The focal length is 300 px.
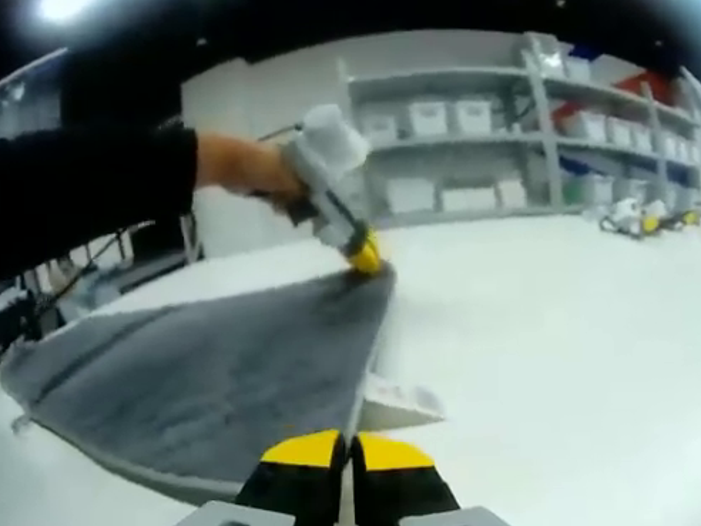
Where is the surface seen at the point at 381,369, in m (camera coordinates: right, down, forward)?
(0.023, 0.077, 0.209)

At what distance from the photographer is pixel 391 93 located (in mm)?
2318

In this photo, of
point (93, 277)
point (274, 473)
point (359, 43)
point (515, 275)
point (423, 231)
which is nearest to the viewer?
point (274, 473)

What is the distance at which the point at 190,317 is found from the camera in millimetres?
380

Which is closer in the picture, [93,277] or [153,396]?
[153,396]

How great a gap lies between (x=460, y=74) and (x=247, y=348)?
96.31 inches

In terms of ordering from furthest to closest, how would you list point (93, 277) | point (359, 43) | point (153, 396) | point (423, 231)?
1. point (359, 43)
2. point (93, 277)
3. point (423, 231)
4. point (153, 396)

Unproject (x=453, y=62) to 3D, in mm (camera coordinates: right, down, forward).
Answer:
(1022, -2018, 2393)

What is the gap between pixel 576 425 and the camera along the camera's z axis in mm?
109

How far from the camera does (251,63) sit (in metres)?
2.57

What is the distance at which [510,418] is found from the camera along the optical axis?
132 millimetres

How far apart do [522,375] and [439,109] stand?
7.093 ft

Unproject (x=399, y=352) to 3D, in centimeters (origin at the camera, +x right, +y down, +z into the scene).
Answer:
(3.9, 7.0, 22.9)

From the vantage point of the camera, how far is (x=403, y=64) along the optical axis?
2463 millimetres

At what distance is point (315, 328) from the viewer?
0.830 feet

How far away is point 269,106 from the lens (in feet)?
8.73

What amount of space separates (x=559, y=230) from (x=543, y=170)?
2378 mm

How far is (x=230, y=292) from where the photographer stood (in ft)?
1.71

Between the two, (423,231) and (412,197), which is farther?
(412,197)

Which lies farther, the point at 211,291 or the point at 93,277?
the point at 93,277

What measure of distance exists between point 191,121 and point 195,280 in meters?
2.66

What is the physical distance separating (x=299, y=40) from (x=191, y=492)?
3.31m

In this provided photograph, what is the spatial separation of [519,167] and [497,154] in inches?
9.73
